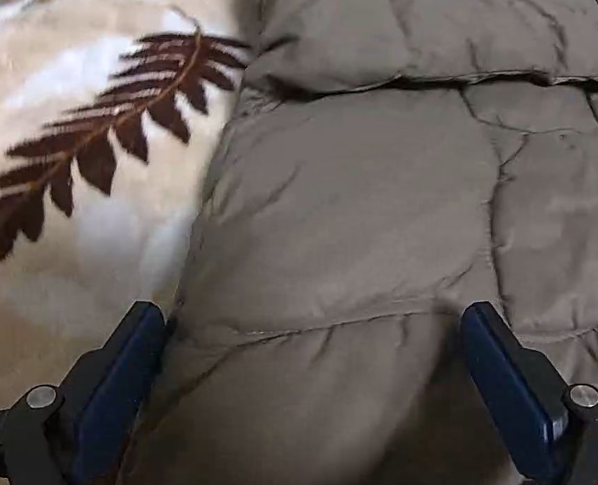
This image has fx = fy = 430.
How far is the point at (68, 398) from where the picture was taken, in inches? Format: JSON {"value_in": 2.9}
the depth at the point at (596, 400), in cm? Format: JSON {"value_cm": 6.7}
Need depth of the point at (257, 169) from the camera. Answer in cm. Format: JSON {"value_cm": 13.8}
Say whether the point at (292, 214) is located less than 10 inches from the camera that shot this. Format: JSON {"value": true}
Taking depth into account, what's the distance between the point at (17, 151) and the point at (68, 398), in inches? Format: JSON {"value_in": 5.1}
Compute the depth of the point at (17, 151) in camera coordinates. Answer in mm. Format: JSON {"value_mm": 155}
